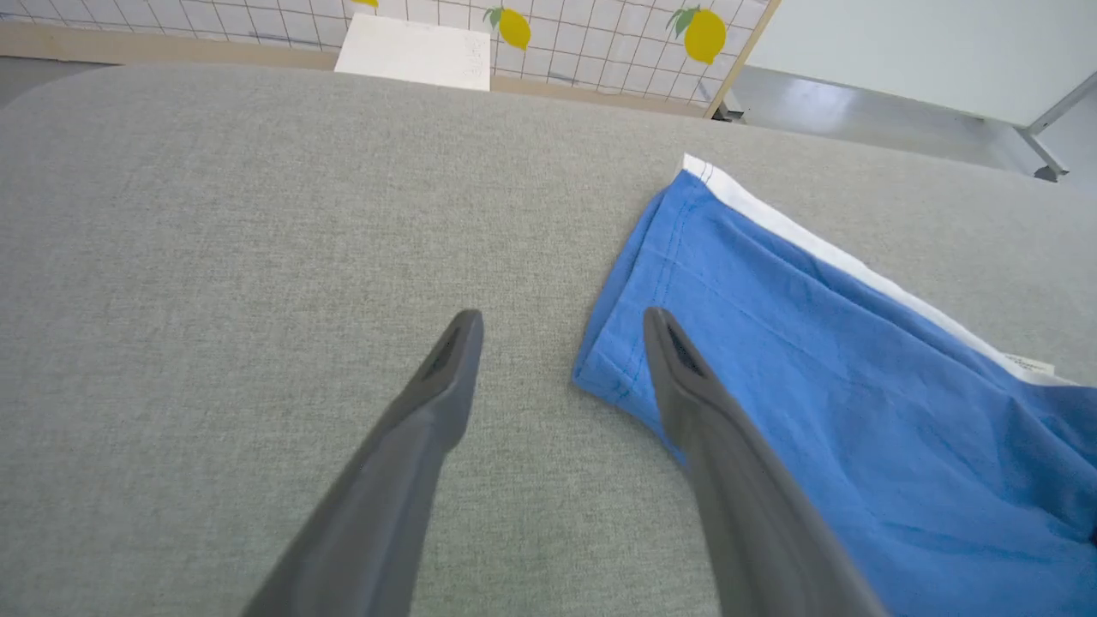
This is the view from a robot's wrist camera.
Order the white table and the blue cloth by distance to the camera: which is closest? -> blue cloth
